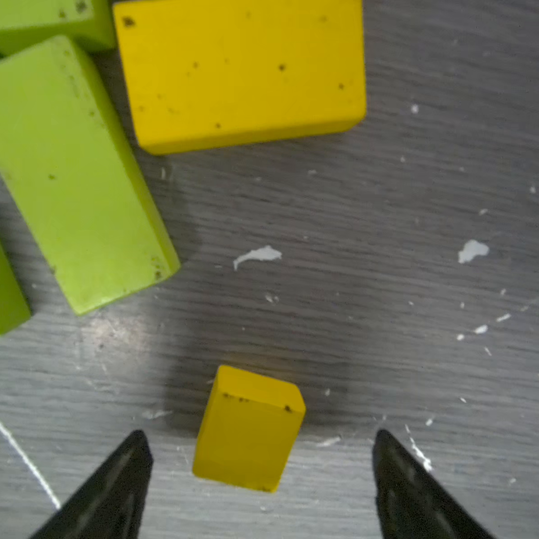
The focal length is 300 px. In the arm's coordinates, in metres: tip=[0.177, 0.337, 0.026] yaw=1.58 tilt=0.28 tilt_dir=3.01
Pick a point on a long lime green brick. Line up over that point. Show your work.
Long lime green brick: at (65, 172)
Where the gripper would land: (270, 442)
Offset right in the image ≈ -0.053 m
Offset up in the image ≈ 0.076 m
Image right, in the arm's axes = (cos(yaw), sin(yaw)) = (cos(1.58), sin(1.58)) = (-0.009, 1.000)
Image up, in the arm's axes = (-sin(yaw), cos(yaw)) = (-1.000, -0.009)
Move = offset right × image right + offset up × image up = -0.053 × (-0.009, 1.000) + 0.076 × (-1.000, -0.009) = (-0.076, -0.054) m
Target = tip + move = (0.177, 0.337) + (-0.076, -0.054) = (0.101, 0.283) m
Length of the move = √((-0.076)² + (-0.054)²) = 0.093 m
Lined up to begin with (within 0.02 m)? 0.093 ≥ 0.02, so no
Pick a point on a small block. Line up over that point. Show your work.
Small block: at (249, 428)
Where the gripper would land: (270, 442)
Offset right in the image ≈ -0.006 m
Offset up in the image ≈ 0.005 m
Image right, in the arm's axes = (cos(yaw), sin(yaw)) = (cos(1.58), sin(1.58)) = (-0.009, 1.000)
Image up, in the arm's axes = (-sin(yaw), cos(yaw)) = (-1.000, -0.009)
Move = offset right × image right + offset up × image up = -0.006 × (-0.009, 1.000) + 0.005 × (-1.000, -0.009) = (-0.005, -0.006) m
Target = tip + move = (0.177, 0.337) + (-0.005, -0.006) = (0.172, 0.331) m
Length of the move = √((-0.005)² + (-0.006)²) = 0.008 m
Lined up to begin with (within 0.02 m)? 0.008 < 0.02, so yes
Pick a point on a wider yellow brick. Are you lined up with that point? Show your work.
Wider yellow brick: at (241, 75)
Where the gripper would land: (270, 442)
Offset right in the image ≈ -0.008 m
Offset up in the image ≈ 0.099 m
Image right, in the arm's axes = (cos(yaw), sin(yaw)) = (cos(1.58), sin(1.58)) = (-0.009, 1.000)
Image up, in the arm's axes = (-sin(yaw), cos(yaw)) = (-1.000, -0.009)
Move = offset right × image right + offset up × image up = -0.008 × (-0.009, 1.000) + 0.099 × (-1.000, -0.009) = (-0.099, -0.009) m
Target = tip + move = (0.177, 0.337) + (-0.099, -0.009) = (0.078, 0.328) m
Length of the move = √((-0.099)² + (-0.009)²) = 0.099 m
Lined up (within 0.02 m)? 0.099 ≥ 0.02, so no
